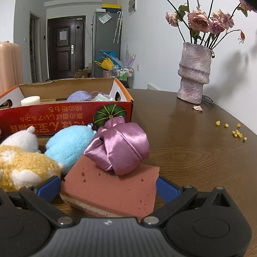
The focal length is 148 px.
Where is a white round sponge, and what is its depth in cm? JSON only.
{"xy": [30, 100], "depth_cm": 36.0}
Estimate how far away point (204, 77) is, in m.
0.426
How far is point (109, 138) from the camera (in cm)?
13.8
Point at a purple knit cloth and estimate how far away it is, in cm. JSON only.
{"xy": [79, 96], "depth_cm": 30.9}
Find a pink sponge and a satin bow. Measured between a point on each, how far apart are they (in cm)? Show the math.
Pink sponge: pixel (108, 189), depth ≈ 12.9 cm
Satin bow: pixel (119, 146), depth ≈ 13.4 cm
Offset across the image ≈ 4.1 cm
Depth offset = 13.4 - 12.9 = 0.5 cm
Straight-line distance = √(offset across the image² + depth offset²) = √(4.1² + 0.5²) = 4.1 cm
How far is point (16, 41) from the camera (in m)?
1.808
